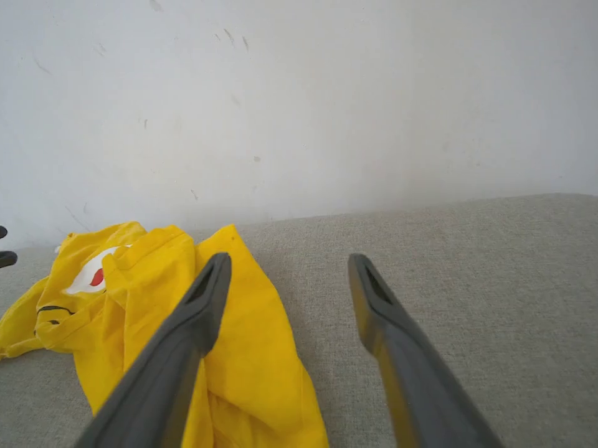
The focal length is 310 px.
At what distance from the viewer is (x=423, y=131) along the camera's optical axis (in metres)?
0.418

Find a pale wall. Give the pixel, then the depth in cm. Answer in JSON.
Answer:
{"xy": [292, 93], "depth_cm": 40.3}

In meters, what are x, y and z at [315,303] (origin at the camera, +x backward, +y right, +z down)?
(-0.254, 0.013, 0.065)

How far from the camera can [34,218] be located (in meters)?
0.590

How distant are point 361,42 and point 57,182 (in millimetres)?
550

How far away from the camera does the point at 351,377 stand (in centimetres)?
19.9

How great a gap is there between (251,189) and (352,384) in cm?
36.0

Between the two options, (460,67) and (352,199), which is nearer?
(460,67)

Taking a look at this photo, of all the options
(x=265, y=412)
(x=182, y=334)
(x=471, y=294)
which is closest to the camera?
(x=182, y=334)

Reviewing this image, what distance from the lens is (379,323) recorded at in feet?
0.280

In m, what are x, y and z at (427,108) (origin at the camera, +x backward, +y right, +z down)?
(-0.399, 0.164, -0.149)

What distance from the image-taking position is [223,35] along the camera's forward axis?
36.9cm

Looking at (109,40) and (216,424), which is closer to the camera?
(216,424)

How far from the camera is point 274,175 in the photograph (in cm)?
47.9

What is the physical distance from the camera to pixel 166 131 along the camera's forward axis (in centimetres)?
45.3

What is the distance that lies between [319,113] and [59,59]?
36.6 cm

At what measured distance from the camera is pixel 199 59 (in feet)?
1.272

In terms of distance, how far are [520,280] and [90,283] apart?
0.382m
